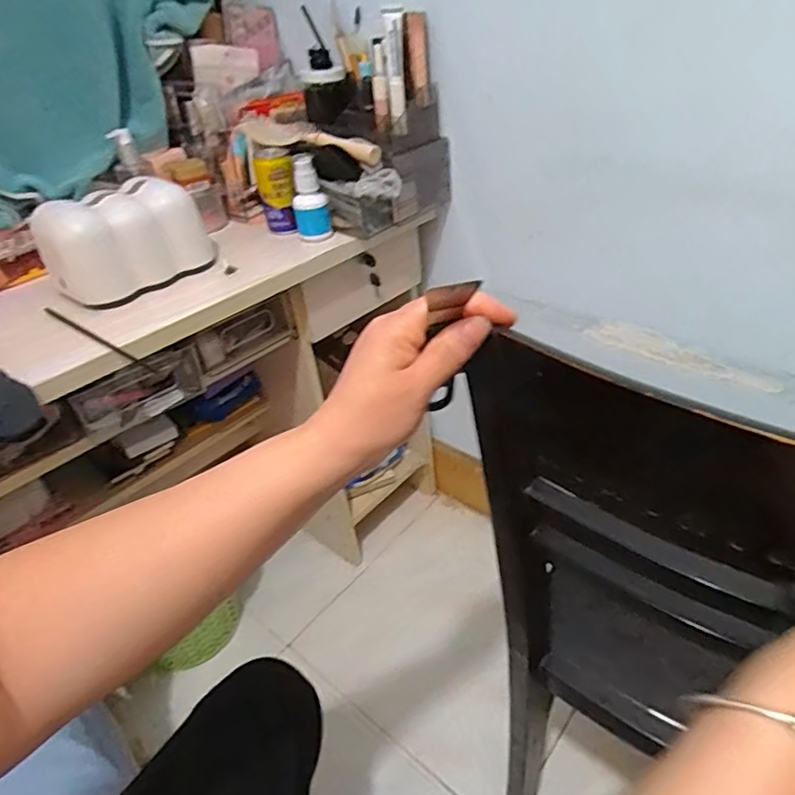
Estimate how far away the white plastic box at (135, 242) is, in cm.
73.1
